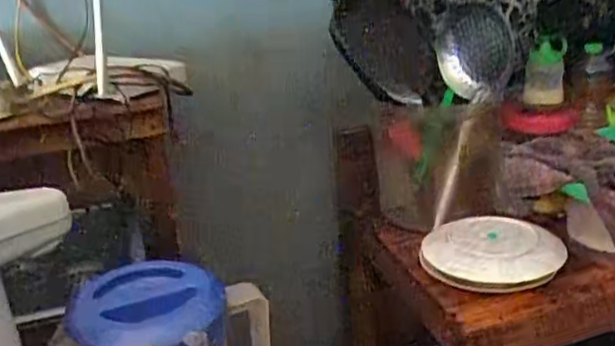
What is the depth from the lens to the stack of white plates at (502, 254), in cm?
94.2
